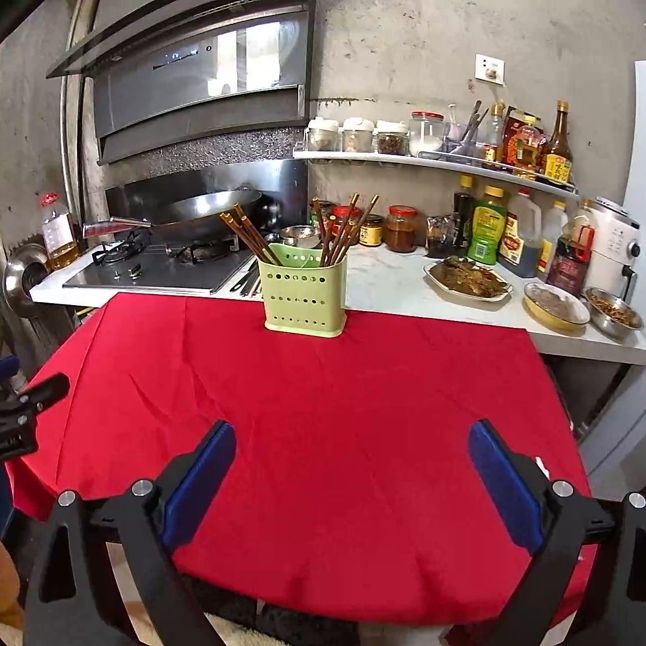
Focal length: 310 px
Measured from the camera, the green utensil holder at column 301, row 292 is 48.5 cm away.
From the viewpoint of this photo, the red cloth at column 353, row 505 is 29.5 cm away.
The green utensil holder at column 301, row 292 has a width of 14.1 cm.
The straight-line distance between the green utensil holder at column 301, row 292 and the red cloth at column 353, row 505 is 32.7 cm.
